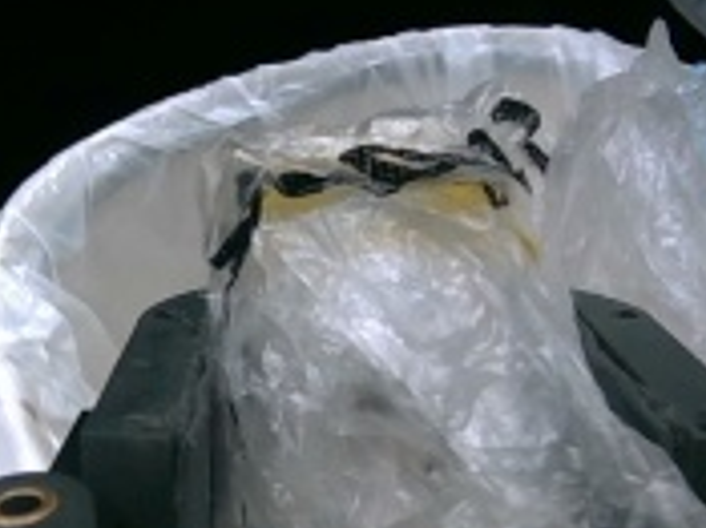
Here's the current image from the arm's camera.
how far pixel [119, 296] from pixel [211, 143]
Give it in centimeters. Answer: ~5.0 centimeters
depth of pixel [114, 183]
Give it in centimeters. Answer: ~22.3 centimeters
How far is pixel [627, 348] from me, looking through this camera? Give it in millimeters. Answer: ~86 millimeters
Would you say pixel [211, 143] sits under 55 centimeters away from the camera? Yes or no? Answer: Yes
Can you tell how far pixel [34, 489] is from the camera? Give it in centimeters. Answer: ~6.9 centimeters
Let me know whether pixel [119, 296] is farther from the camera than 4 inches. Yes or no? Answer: Yes
